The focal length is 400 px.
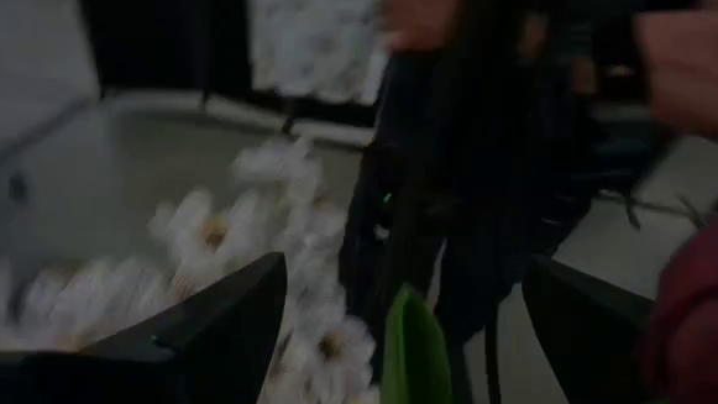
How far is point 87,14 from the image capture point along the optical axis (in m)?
2.04

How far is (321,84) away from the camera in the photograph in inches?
85.15

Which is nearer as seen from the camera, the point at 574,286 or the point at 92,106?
the point at 574,286

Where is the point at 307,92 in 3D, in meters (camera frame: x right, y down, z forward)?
(-0.282, -0.602, 2.208)

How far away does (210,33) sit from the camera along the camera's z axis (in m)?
2.10

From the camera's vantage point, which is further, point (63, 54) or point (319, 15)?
point (63, 54)

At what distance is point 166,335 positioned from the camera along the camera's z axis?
0.208 ft

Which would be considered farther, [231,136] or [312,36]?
[231,136]

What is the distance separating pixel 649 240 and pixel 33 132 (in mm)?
3236

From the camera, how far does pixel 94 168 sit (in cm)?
189.6

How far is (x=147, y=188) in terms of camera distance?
6.065 ft

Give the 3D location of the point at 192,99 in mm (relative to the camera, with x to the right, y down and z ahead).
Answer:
(-961, -592, 2346)

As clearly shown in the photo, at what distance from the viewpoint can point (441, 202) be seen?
6.94 inches

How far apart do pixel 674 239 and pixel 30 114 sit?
3.54 meters

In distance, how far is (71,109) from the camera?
2.24 meters

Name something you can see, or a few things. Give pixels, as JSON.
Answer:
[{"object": "green leaf", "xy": [409, 362]}]

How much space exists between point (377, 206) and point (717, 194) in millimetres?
3095
